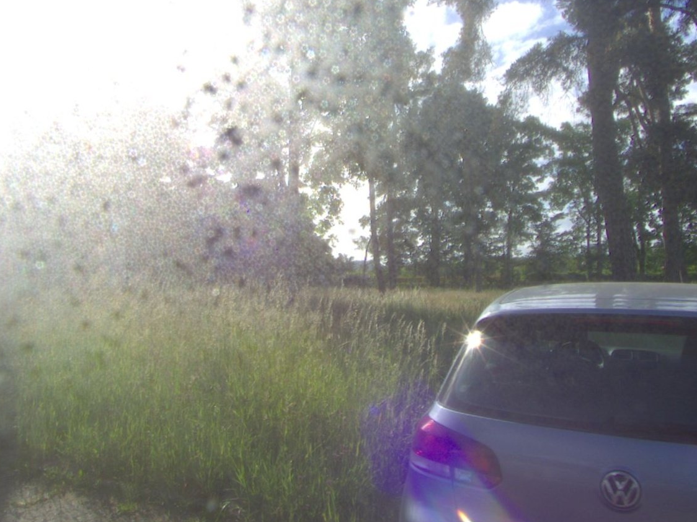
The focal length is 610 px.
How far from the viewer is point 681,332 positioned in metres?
2.15

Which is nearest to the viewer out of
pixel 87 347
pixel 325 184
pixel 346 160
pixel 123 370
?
pixel 123 370

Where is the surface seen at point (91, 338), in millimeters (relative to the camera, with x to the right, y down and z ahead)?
(-2353, 679, 5375)

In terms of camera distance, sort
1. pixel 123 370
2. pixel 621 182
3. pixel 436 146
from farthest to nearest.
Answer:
pixel 621 182 → pixel 436 146 → pixel 123 370

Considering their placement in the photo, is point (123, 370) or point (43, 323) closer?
point (123, 370)

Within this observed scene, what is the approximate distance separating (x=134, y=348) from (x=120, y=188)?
24.8 meters

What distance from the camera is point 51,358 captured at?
5.44m

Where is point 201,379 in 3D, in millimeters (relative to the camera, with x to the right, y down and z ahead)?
(-1255, 971, 5063)

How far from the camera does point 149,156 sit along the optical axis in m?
20.7

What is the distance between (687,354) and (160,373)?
371cm

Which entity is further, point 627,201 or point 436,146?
point 627,201

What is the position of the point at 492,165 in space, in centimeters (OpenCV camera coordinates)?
(1049, -679, 4616)

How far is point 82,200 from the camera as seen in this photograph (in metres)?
24.4

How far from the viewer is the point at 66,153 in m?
27.2

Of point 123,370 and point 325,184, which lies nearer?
point 123,370

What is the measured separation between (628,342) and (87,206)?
2519 centimetres

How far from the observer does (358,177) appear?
2033 cm

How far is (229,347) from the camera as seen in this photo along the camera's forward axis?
529 cm

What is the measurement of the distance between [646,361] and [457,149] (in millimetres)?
6771

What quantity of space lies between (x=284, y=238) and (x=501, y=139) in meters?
16.6

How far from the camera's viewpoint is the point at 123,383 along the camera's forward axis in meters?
4.85

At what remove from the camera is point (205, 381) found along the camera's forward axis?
16.6ft

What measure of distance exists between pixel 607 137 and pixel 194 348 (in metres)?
9.17
